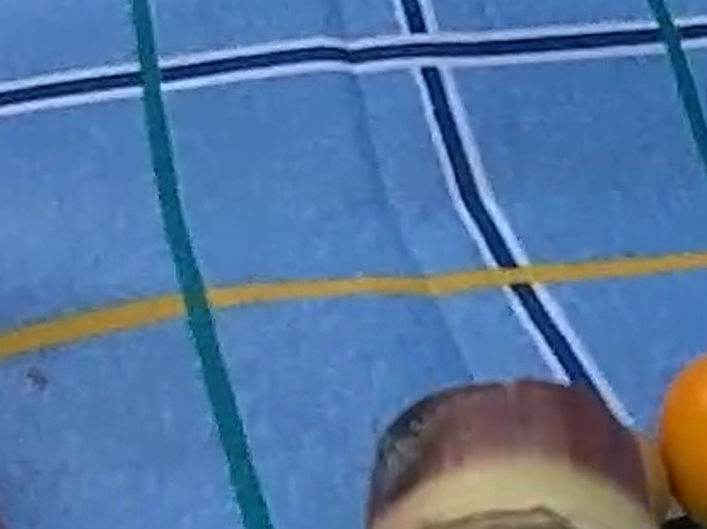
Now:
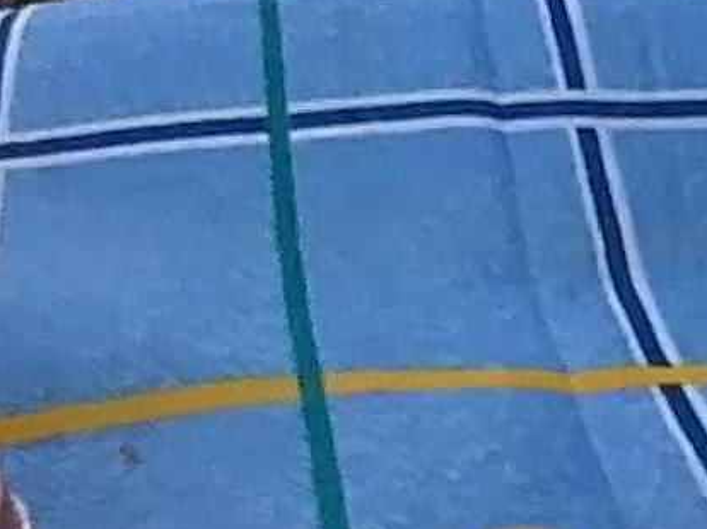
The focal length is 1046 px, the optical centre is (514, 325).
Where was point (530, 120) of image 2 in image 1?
[378, 62]
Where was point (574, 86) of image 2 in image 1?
[417, 30]
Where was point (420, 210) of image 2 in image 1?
[284, 148]
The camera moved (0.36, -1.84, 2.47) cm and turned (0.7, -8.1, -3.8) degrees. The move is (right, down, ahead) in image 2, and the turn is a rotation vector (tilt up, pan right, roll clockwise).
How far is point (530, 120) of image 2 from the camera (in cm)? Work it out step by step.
In image 1: (378, 62)
Lens distortion: too large to triangulate
Depth by eye ≈ 26.3 cm
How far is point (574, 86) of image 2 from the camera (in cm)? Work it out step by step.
In image 1: (417, 30)
Lens distortion: too large to triangulate
Depth by eye ≈ 26.8 cm
